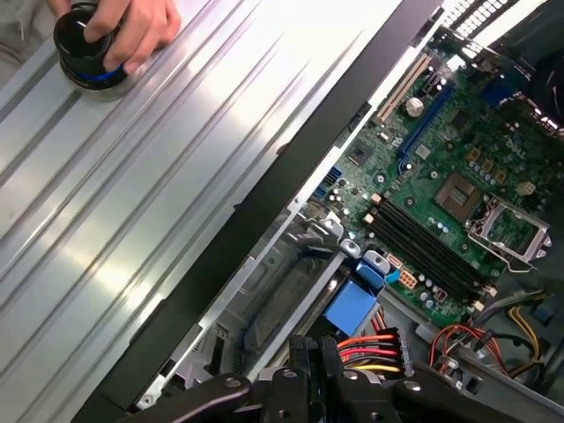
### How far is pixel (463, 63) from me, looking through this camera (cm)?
38.2 cm

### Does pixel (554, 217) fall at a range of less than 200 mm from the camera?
nope

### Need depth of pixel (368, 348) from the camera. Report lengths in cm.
17.2 cm

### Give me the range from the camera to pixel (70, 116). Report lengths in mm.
343 mm

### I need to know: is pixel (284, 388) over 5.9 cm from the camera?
yep

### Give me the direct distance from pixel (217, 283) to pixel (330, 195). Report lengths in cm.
19.4 cm

